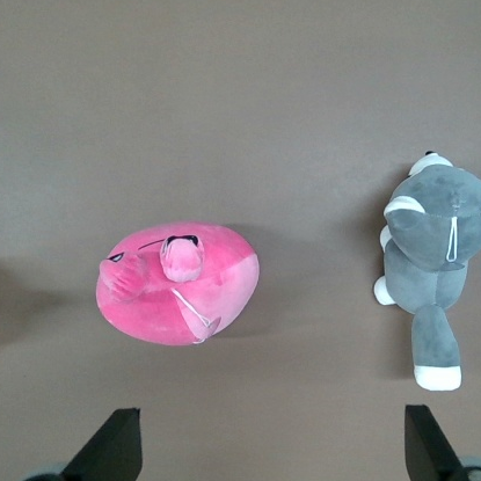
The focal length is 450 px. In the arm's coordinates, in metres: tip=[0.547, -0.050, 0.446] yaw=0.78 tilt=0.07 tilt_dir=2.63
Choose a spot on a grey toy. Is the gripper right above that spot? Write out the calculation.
Grey toy: at (439, 261)
Spot straight below the gripper: (298, 278)
Gap right in the image ≈ 0.153 m
Gap up in the image ≈ 0.031 m
Image right, in the arm's axes = (cos(yaw), sin(yaw)) = (cos(0.78), sin(0.78)) = (0.711, 0.703)
Image up, in the arm's axes = (-sin(yaw), cos(yaw)) = (-0.703, 0.711)
Move = gap right · image right + gap up · image up = 0.153 · (0.711, 0.703) + 0.031 · (-0.703, 0.711) = (0.087, 0.130) m
Target = tip + move = (0.547, -0.050) + (0.087, 0.130) = (0.634, 0.080) m
Length of the move = √(0.087² + 0.130²) = 0.156 m
Lined up (within 0.02 m)? 0.156 ≥ 0.02, so no
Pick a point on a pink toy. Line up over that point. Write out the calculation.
Pink toy: at (179, 284)
Spot straight below the gripper: (298, 278)
Gap right in the image ≈ -0.119 m
Gap up in the image ≈ 0.012 m
Image right, in the arm's axes = (cos(yaw), sin(yaw)) = (cos(0.78), sin(0.78)) = (0.711, 0.703)
Image up, in the arm's axes = (-sin(yaw), cos(yaw)) = (-0.703, 0.711)
Move = gap right · image right + gap up · image up = -0.119 · (0.711, 0.703) + 0.012 · (-0.703, 0.711) = (-0.093, -0.075) m
Target = tip + move = (0.547, -0.050) + (-0.093, -0.075) = (0.454, -0.125) m
Length of the move = √((-0.093)² + (-0.075)²) = 0.119 m
Already lined up (within 0.02 m)? 0.119 ≥ 0.02, so no
